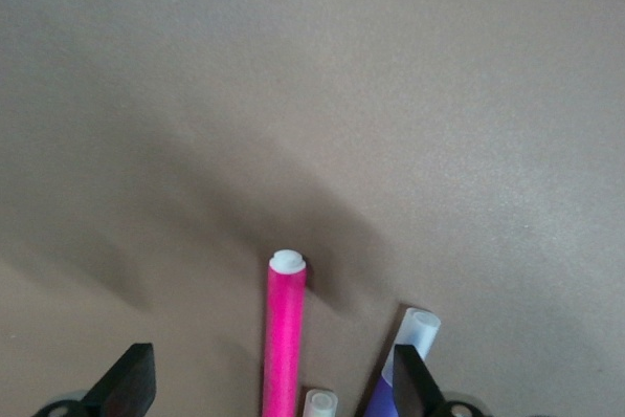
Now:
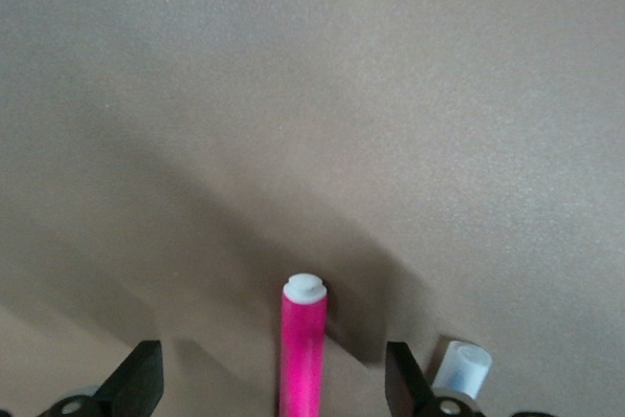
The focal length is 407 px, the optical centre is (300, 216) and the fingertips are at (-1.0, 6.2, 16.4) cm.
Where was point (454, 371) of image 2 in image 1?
[410, 332]
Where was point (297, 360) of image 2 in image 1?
[280, 327]
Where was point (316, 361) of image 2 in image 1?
[296, 328]
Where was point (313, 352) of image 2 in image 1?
[294, 320]
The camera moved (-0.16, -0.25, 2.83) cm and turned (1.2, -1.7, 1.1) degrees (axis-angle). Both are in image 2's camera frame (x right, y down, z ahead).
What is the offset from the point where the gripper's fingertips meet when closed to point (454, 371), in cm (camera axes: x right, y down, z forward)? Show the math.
Same point in image 1: (410, 332)
Lens distortion: small
Corrected for the turn = (410, 332) rotated by (-1.2, 1.7, -1.1) degrees = (426, 340)
Disparity in y = 340 - 371 = -31 px
Pixels from centre = 340 - 216 = 124 px
Depth = (focal length * move down - pixels from centre * move ahead) / disparity = (407 * (-0.25) - 124 * 2.83) / (-31) = (-101.75 - 350.92) / (-31) = -452.67 / (-31) = 14.6 cm
Right of the camera = (x - centre x) * depth / focal length = (454 - 300) * 14.6 / 407 = 5.5 cm
Down from the camera = (y - centre y) * depth / focal length = (371 - 216) * 14.6 / 407 = 5.6 cm
From the fingertips = (right, down, depth) - fingertips = (5.5, 5.6, 14.6) - (-1.0, 6.2, 16.4) = (6.5, -0.6, -1.8) cm
Between the fingers? no
